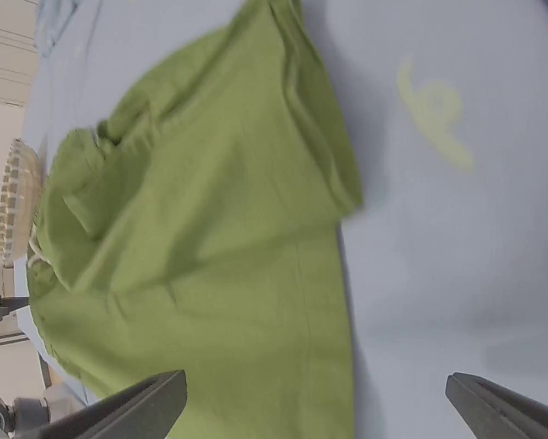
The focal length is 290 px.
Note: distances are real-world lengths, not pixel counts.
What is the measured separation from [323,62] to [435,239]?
0.331 feet

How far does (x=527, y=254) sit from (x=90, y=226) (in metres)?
0.28

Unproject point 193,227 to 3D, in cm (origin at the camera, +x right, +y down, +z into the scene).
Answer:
(-4.4, 0.4, 15.6)

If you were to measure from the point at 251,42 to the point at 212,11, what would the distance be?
88 mm

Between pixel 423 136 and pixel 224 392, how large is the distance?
0.530 feet

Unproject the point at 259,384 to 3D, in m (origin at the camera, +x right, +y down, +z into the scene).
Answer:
(-0.009, 0.084, 0.134)

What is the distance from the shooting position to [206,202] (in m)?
0.15

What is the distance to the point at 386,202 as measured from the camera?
111 mm

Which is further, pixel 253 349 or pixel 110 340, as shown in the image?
pixel 110 340

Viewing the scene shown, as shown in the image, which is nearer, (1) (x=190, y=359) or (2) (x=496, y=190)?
(2) (x=496, y=190)

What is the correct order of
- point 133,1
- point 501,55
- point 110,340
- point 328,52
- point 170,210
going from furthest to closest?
point 133,1 → point 110,340 → point 170,210 → point 328,52 → point 501,55

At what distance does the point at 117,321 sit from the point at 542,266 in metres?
0.28

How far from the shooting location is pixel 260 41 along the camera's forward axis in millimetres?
142

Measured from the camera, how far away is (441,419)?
88mm

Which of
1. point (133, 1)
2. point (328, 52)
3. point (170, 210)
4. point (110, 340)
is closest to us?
point (328, 52)

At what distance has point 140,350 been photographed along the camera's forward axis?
0.20 metres

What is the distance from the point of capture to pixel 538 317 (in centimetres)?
7.1

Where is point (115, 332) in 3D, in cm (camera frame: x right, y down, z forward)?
(-13.7, 9.2, 21.9)

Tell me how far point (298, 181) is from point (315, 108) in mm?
33

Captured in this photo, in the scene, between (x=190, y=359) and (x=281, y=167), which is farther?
(x=190, y=359)

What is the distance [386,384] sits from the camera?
0.10 m

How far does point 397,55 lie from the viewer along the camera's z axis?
11.0 cm

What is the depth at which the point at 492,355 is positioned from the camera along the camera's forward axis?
0.263 feet
